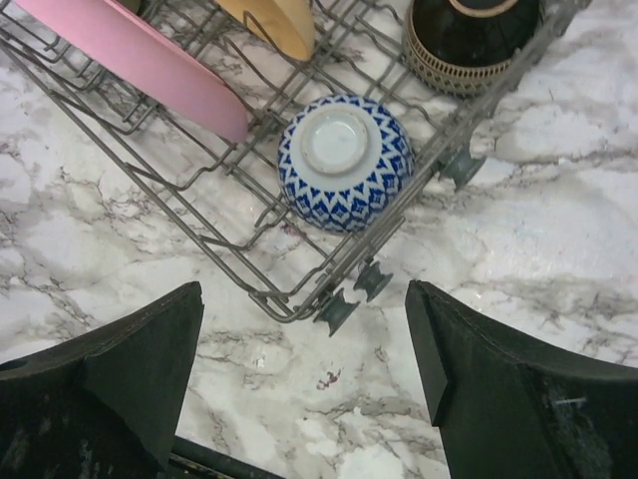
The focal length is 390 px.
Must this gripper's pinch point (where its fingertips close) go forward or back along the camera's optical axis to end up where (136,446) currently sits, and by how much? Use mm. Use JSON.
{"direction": "back", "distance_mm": 52}

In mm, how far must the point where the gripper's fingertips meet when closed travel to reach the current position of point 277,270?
208

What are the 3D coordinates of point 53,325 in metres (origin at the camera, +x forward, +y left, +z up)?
(0.400, 0.279, -0.086)

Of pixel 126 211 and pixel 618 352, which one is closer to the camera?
pixel 618 352

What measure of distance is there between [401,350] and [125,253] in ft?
0.930

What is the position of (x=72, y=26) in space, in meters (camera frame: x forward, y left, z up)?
(0.205, 0.133, 0.115)

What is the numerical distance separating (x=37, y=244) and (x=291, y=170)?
31.2cm

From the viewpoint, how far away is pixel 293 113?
0.367 metres

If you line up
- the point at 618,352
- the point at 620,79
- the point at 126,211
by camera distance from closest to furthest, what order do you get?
the point at 618,352
the point at 620,79
the point at 126,211

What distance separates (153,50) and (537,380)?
9.95 inches

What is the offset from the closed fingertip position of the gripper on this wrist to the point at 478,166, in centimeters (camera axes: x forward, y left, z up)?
(9.7, -10.5, 6.8)

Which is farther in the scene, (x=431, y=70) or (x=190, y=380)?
(x=190, y=380)

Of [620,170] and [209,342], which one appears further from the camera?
[209,342]

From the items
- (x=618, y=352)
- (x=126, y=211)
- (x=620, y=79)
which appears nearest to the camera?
(x=618, y=352)

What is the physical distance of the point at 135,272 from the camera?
1.266 ft

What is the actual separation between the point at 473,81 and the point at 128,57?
24.4 cm

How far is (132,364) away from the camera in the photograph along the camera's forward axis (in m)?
0.095

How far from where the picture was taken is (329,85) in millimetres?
352

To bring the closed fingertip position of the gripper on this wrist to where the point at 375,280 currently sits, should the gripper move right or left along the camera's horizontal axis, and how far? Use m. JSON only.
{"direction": "right", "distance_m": 0.045}

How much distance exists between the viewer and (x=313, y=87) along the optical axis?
1.199ft

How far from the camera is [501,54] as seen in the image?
28.5 centimetres

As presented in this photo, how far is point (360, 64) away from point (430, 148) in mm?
104

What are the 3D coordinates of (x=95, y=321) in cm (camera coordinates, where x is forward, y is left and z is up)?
(39.0, 22.9, -8.0)

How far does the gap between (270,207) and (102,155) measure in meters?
0.206

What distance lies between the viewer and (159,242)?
15.09 inches

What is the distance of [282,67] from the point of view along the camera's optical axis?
1.232 feet

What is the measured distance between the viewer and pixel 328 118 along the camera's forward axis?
0.945ft
